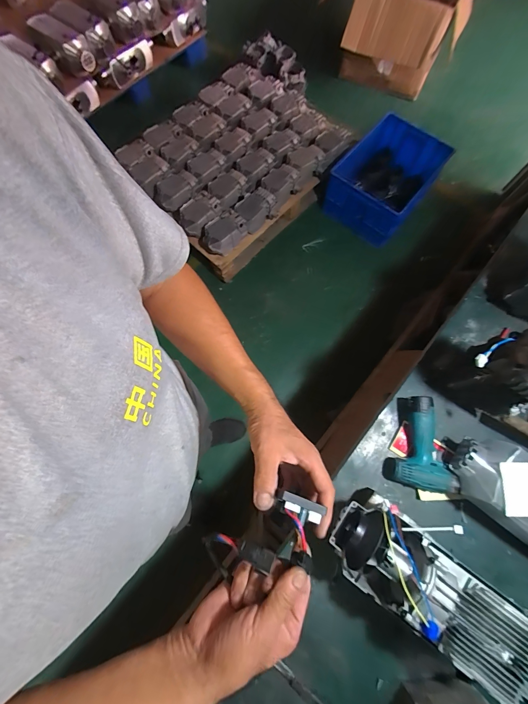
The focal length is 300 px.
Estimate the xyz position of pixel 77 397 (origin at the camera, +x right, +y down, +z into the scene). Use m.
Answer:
(-0.115, 0.028, 0.185)

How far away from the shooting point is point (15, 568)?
15.7cm

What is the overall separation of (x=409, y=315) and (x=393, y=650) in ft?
4.18

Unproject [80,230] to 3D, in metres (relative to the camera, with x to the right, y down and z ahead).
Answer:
(-0.123, -0.081, 0.200)

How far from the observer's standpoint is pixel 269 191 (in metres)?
1.47

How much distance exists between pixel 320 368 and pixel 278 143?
1.21 meters

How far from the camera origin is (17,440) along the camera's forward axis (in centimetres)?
14.9

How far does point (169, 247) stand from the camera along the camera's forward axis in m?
0.32

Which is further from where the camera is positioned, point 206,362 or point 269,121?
point 269,121

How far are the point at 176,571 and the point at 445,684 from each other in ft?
3.08

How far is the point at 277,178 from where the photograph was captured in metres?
1.47

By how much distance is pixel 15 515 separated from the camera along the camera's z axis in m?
0.15

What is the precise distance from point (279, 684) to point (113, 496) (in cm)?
65.9

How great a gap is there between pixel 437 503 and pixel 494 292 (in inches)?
21.73

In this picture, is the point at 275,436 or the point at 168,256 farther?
the point at 275,436

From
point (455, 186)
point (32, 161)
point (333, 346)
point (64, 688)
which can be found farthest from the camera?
point (455, 186)

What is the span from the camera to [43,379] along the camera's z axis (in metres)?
0.17

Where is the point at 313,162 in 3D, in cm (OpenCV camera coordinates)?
(26.3, -99.9, 157.9)

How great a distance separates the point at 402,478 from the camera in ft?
2.11

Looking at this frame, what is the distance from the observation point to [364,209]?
5.044 feet

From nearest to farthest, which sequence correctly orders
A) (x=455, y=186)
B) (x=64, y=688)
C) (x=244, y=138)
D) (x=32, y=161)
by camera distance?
1. (x=32, y=161)
2. (x=64, y=688)
3. (x=244, y=138)
4. (x=455, y=186)

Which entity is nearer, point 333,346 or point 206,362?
point 206,362

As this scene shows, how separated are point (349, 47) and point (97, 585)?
262.5 cm
